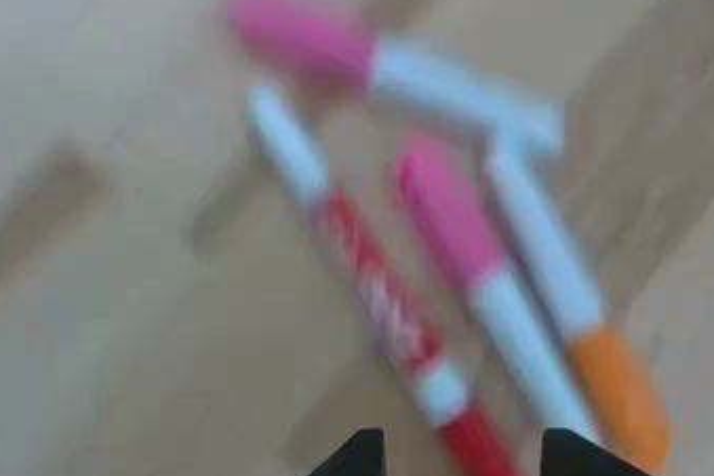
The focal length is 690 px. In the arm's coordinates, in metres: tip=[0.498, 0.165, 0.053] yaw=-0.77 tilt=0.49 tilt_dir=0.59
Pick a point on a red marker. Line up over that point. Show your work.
Red marker: at (397, 342)
Going straight down, the gripper lands at: (413, 439)
Gap right in the image ≈ -0.005 m
Gap up in the image ≈ 0.023 m
Image right, in the arm's axes = (cos(yaw), sin(yaw)) = (cos(-0.77), sin(-0.77)) = (0.718, -0.696)
Image up, in the arm's axes = (-sin(yaw), cos(yaw)) = (0.696, 0.718)
Move = gap right * image right + gap up * image up = -0.005 * (0.718, -0.696) + 0.023 * (0.696, 0.718) = (0.012, 0.020) m
Target = tip + move = (0.498, 0.165) + (0.012, 0.020) = (0.510, 0.185) m
Length of the move = sqrt(0.012^2 + 0.020^2) = 0.023 m
Lined up before moving (within 0.02 m)? 0.023 >= 0.02, so no
